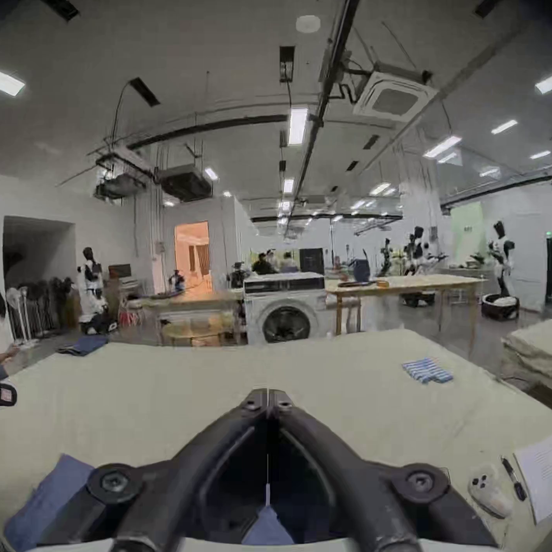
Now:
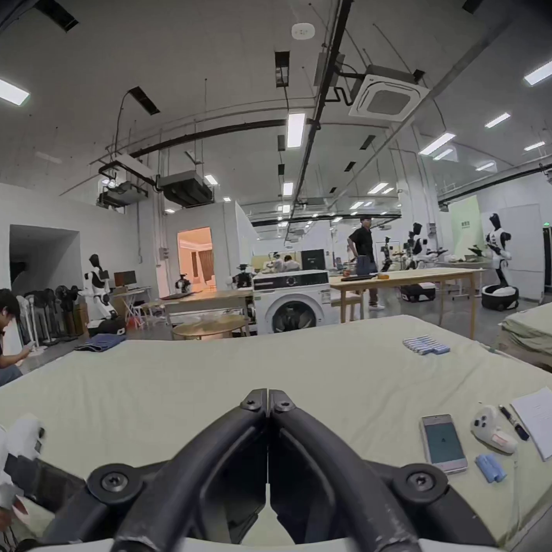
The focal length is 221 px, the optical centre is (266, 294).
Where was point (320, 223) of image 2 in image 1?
[320, 221]
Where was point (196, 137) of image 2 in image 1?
[197, 130]
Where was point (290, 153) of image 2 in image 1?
[292, 150]
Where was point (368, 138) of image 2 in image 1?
[372, 137]
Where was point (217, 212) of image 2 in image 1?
[215, 207]
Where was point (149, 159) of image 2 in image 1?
[148, 151]
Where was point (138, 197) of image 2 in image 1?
[136, 190]
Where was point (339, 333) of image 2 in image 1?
[335, 349]
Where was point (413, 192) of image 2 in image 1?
[416, 195]
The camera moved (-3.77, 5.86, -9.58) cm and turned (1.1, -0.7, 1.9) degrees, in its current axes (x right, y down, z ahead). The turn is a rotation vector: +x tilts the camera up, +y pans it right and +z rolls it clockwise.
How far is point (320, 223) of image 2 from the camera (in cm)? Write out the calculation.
In image 1: (320, 221)
Lens distortion: small
Without the rotation = (320, 221) rotated by (-1.1, 0.7, -1.9) degrees = (320, 224)
Shift in y = 224 - 223 = 1 px, too small to triangulate
Depth by eye ~ 828.4 cm
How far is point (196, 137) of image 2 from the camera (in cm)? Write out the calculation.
In image 1: (197, 130)
Lens distortion: too large to triangulate
Depth by eye ~ 362.0 cm
